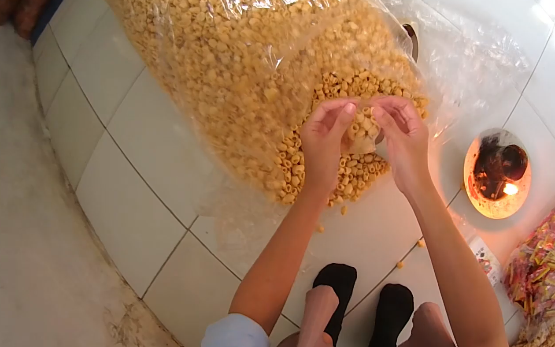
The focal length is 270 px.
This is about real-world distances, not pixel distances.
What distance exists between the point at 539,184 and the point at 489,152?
0.690 feet

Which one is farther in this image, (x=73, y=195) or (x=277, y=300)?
(x=73, y=195)

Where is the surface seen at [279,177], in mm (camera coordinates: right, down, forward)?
(4, 8, 479)

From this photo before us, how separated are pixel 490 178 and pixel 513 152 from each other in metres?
0.086

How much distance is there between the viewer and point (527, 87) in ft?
1.433

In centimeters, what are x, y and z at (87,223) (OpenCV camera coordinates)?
(-58.6, 14.0, 66.2)

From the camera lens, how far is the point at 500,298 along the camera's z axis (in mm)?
439

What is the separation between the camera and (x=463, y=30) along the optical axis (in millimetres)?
466

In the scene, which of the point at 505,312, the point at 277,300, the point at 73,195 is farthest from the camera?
the point at 73,195

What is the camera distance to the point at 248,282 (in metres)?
0.314

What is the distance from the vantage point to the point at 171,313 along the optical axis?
61.2cm

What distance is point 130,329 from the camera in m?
0.536

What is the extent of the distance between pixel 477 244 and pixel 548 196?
0.286m

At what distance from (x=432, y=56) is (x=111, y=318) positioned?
94.5cm

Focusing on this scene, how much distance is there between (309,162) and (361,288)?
343 millimetres

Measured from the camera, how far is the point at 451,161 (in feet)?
1.557

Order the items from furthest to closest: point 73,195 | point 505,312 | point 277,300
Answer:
point 73,195 → point 505,312 → point 277,300

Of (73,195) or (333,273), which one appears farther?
(73,195)

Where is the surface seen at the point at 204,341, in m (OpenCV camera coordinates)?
(-0.092, 0.193, 0.264)

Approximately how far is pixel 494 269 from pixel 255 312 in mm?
536

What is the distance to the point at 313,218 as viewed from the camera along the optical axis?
12.97 inches

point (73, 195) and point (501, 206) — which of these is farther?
point (73, 195)

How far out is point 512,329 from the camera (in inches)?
16.68
